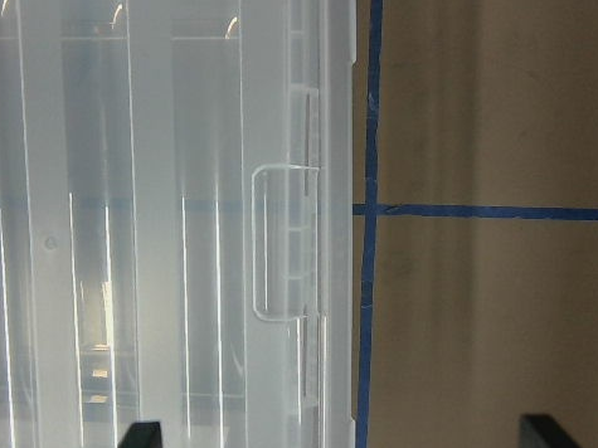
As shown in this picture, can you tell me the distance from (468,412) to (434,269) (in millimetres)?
129

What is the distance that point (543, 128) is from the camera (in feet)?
1.585

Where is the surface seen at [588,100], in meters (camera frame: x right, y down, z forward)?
(0.236, -0.101, 0.479)

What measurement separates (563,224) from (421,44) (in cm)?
19.1

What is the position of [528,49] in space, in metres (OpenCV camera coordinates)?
(0.186, -0.142, 0.477)

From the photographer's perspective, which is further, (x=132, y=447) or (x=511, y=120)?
(x=511, y=120)

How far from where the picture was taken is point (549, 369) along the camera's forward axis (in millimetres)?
504

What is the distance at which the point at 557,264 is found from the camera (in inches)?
19.46

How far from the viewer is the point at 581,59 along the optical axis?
47.6cm

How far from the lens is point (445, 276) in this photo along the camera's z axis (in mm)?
498

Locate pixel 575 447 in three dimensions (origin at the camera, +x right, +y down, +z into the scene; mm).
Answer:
(60, 48, 127)

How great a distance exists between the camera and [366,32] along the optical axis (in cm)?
47.9

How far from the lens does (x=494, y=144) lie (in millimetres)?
486

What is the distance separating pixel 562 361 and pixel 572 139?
0.619 ft

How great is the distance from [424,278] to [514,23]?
0.221 metres

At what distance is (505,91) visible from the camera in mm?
481

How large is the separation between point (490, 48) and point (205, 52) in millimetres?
229

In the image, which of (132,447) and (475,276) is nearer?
(132,447)

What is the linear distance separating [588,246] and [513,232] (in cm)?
6.4

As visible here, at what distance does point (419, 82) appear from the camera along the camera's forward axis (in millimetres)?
482

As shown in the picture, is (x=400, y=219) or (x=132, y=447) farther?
(x=400, y=219)
